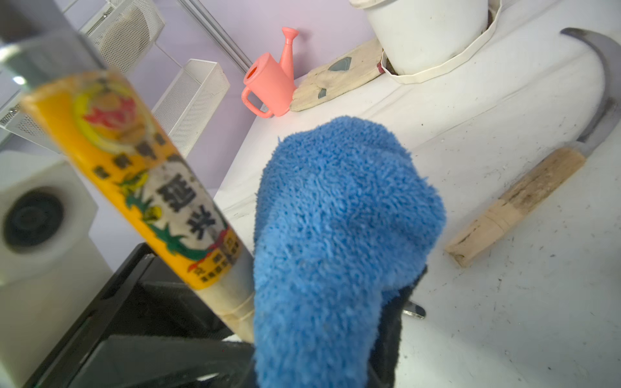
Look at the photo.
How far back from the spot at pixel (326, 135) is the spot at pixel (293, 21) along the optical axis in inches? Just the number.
18.6
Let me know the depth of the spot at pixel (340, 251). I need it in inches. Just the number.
2.2
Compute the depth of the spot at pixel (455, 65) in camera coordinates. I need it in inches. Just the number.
12.2
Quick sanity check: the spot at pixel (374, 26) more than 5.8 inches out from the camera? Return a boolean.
true
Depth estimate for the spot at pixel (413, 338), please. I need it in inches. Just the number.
7.9
